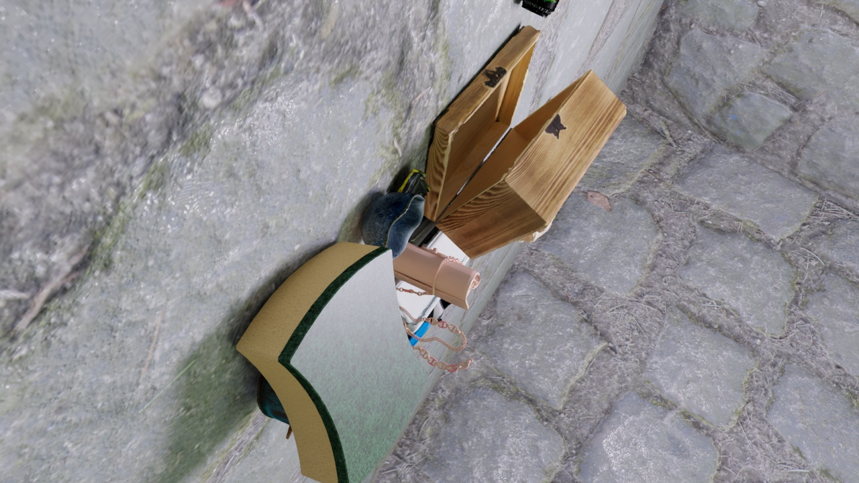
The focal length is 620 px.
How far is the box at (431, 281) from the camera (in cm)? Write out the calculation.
Endpoints: (399, 304), (478, 272)
Real span ≈ 15.5 cm
Span in the image = √((478 − 399)² + (304 − 272)²) = 85 px
Depth = focal length × real span / span in the image = 620 × 15.5 / 85 = 113.1 cm
